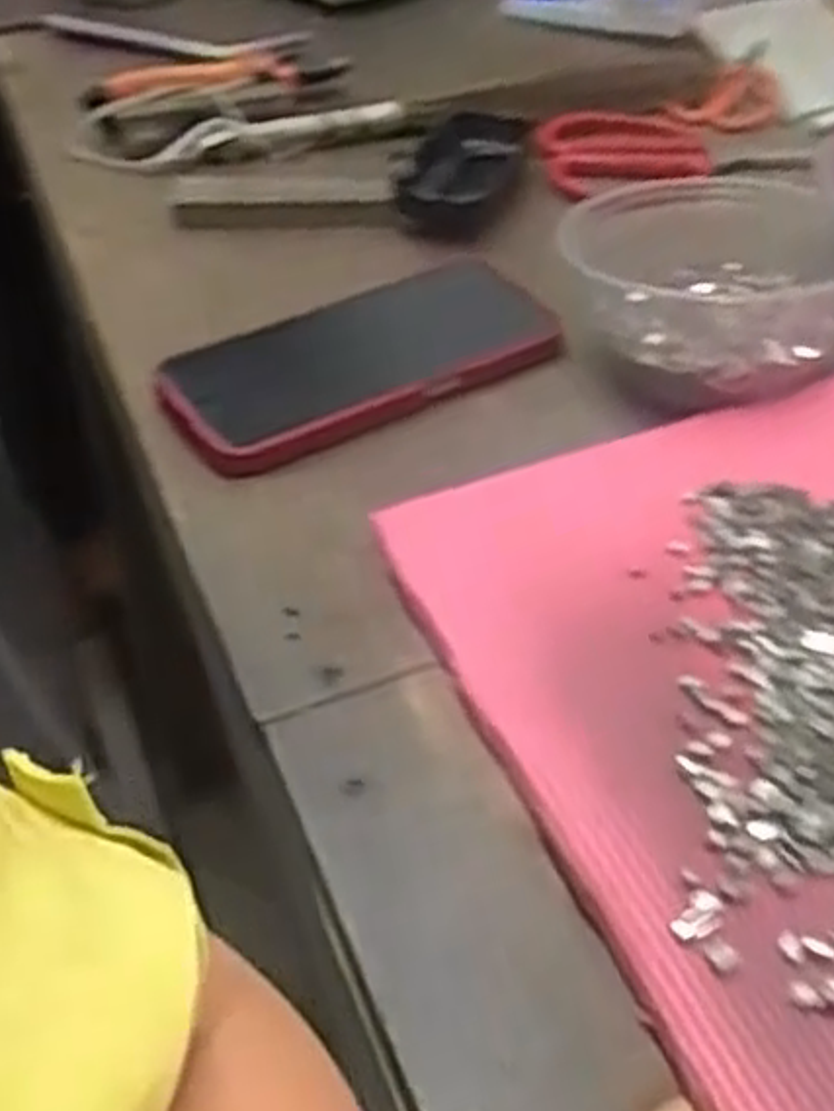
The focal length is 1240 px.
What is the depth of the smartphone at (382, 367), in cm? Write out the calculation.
Opposite edges: (173, 427), (539, 302)
Actual size parallel to the image plane ≈ 17.0 cm
Size in pixels = √((539 − 173)² + (427 − 302)²) = 387 px
Distance = focal length × actual size / size in pixels = 1240 × 17.0 / 387 = 54.5 cm
